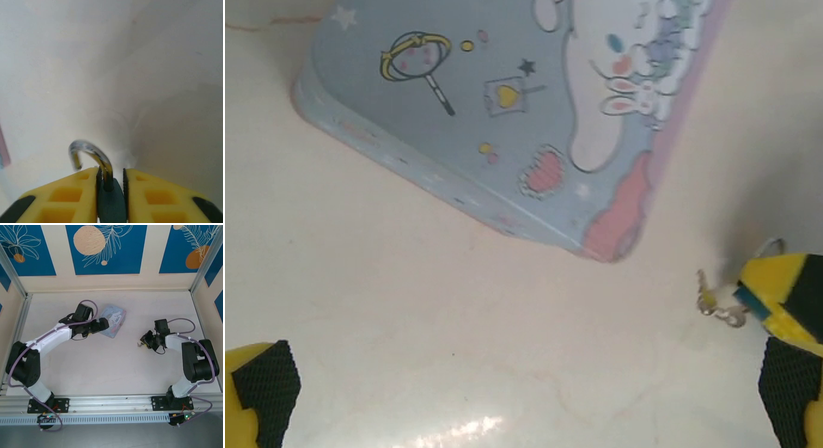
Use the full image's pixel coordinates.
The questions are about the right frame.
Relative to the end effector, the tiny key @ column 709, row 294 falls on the right.
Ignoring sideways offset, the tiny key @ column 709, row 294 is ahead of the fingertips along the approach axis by 0.185 meters.
